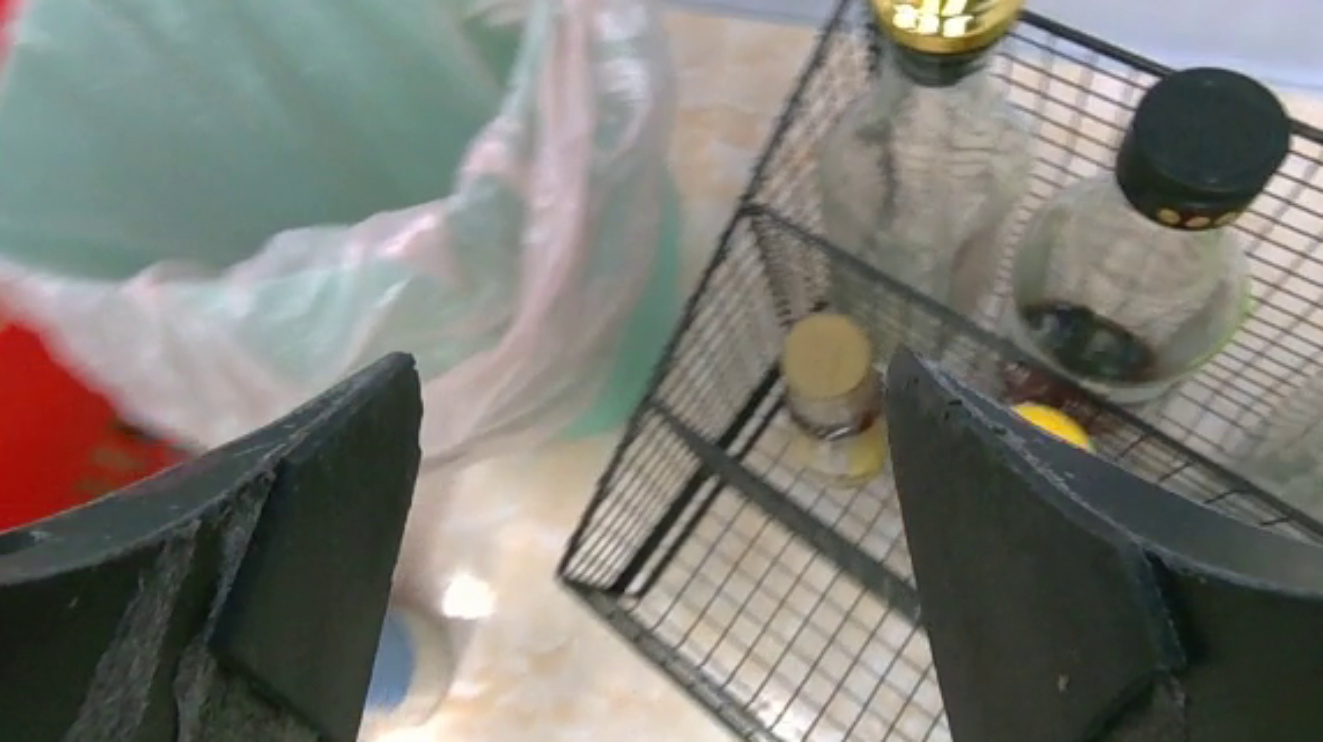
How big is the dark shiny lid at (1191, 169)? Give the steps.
Real size ≈ 3.5 cm
Endpoints: (1165, 223), (1240, 74)
Apparent size = √((1240 − 1165)² + (223 − 74)²) = 167 px
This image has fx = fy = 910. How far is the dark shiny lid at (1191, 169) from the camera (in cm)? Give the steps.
Depth = focal length × real size ÷ apparent size = 910 × 3.5 ÷ 167 = 19.1 cm
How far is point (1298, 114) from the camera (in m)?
0.487
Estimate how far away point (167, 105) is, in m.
0.370
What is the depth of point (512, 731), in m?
0.439
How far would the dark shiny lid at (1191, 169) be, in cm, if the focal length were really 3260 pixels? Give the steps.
Depth = focal length × real size ÷ apparent size = 3260 × 3.5 ÷ 167 = 68.3 cm
